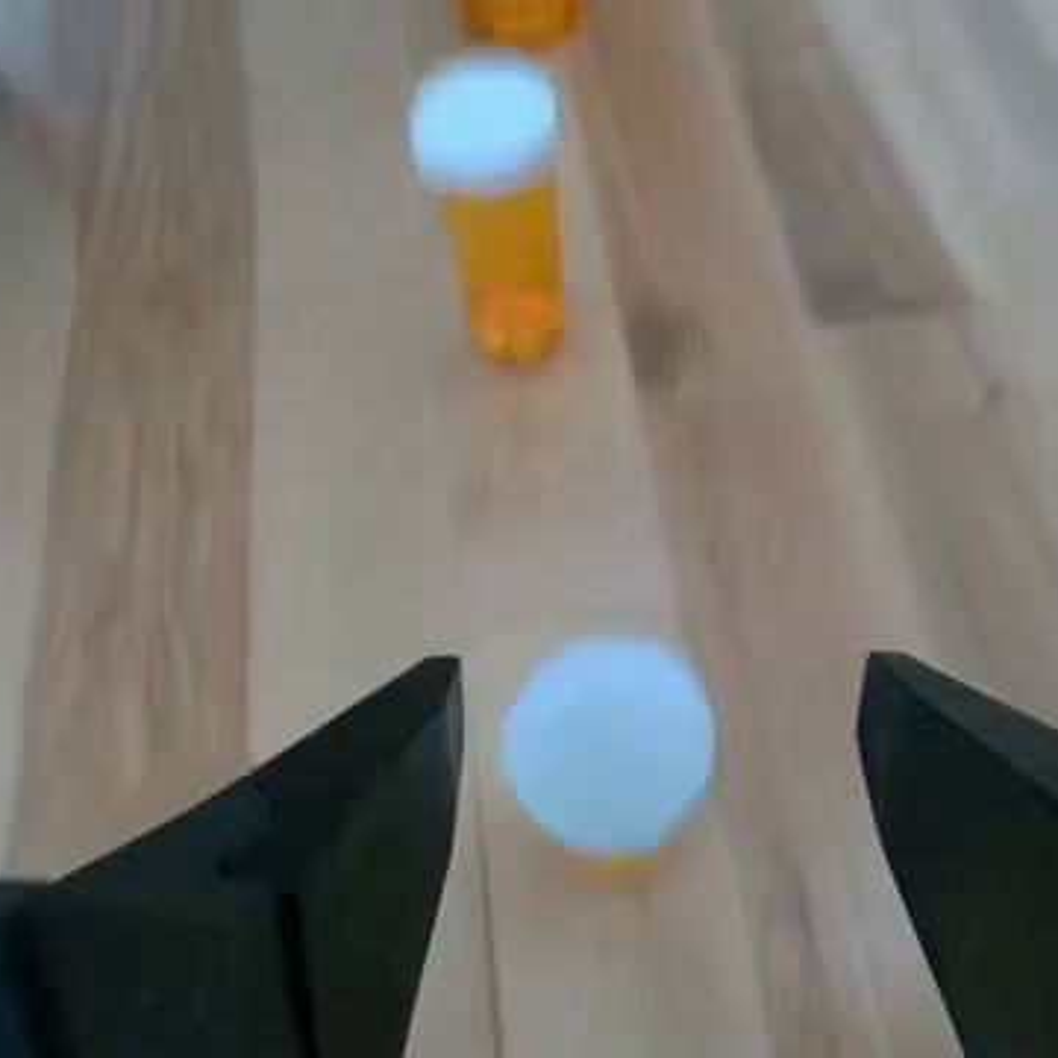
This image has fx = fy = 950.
If the robot collected items in top-down order as shown in the photo, which of the white round cap located at (606, 739) or the orange medicine bottle located at (483, 133) would be collected earlier?

The orange medicine bottle.

Which is safer from a crop that removes the bottom part of the photo, the orange medicine bottle located at (483, 133) or the white round cap located at (606, 739)?

The orange medicine bottle.

